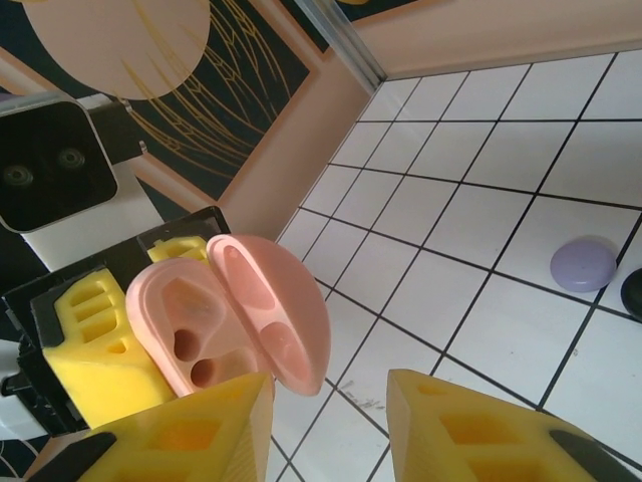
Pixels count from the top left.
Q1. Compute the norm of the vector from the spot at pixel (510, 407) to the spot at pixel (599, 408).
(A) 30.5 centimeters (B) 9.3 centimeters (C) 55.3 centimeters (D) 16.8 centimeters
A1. A

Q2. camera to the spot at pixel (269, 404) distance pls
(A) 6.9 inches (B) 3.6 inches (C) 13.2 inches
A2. B

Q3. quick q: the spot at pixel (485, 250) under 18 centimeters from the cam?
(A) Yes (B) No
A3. B

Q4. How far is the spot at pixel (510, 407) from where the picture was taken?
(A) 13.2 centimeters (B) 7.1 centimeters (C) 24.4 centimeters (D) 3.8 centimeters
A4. B

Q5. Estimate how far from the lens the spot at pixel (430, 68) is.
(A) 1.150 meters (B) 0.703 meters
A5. B

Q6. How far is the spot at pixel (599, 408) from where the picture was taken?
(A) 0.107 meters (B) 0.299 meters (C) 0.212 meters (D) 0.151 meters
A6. B

